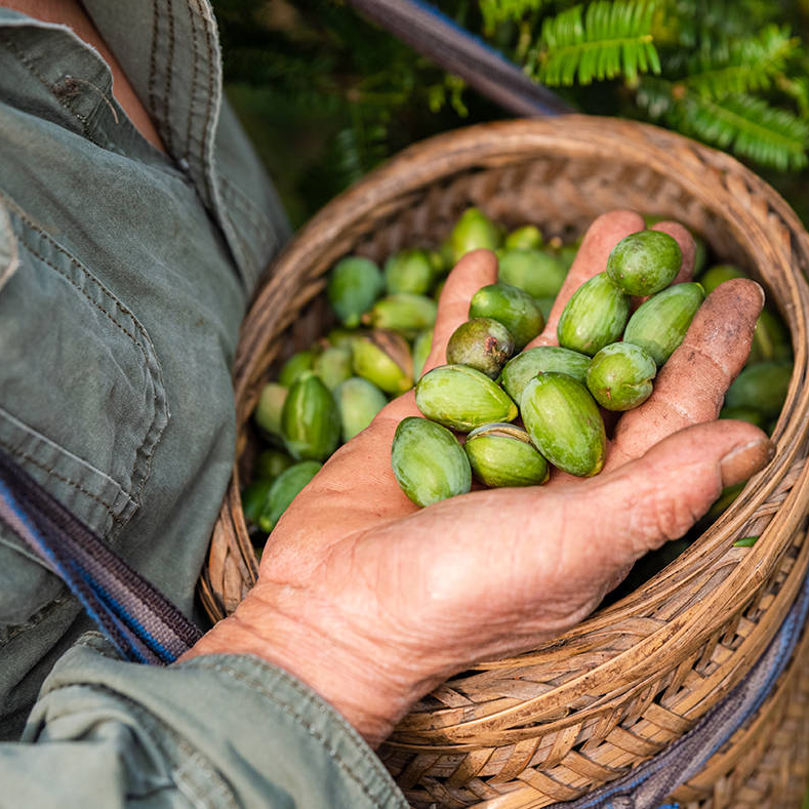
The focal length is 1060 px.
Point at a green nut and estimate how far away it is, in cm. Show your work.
Location: (565, 422)
Edges: (538, 375), (593, 475)
Apparent size = √((593 − 538)² + (475 − 375)²) = 114 px
Physical size ≈ 3.3 cm
Depth = focal length × physical size / apparent size = 1060 × 3.3 / 114 = 30.7 cm
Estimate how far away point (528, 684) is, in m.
0.28
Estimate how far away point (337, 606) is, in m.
0.28
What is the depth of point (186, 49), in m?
0.35
